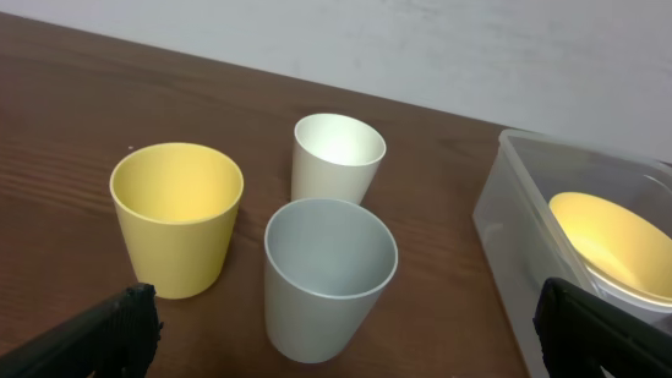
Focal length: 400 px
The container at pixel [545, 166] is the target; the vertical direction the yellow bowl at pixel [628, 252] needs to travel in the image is up.
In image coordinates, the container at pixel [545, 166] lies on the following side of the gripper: right.
